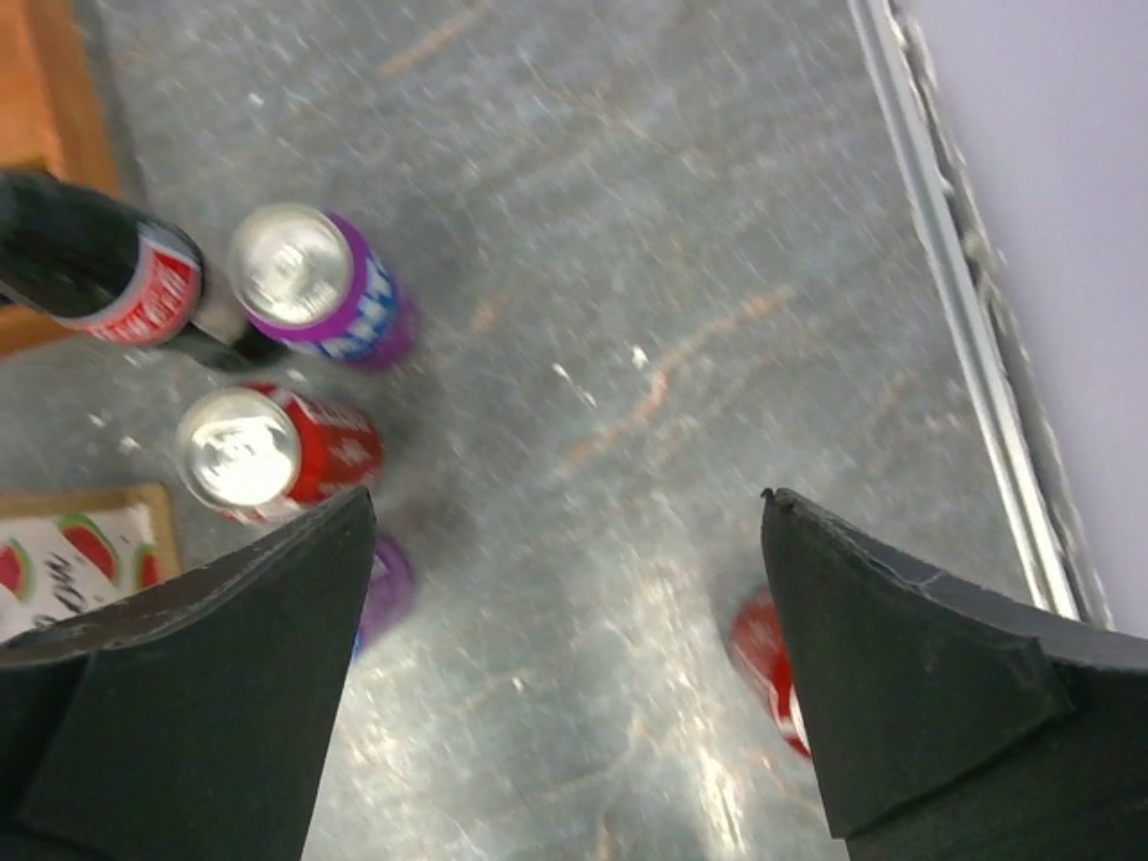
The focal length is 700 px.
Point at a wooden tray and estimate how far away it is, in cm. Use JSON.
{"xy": [49, 106], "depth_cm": 38.9}
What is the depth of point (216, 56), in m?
0.436
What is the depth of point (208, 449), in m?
0.307
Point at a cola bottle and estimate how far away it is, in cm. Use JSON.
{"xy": [121, 277], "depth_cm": 27.5}
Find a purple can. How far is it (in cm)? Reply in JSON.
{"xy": [313, 286], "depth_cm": 31.0}
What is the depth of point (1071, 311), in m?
0.393
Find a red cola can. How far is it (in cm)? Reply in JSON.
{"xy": [264, 449], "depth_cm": 30.6}
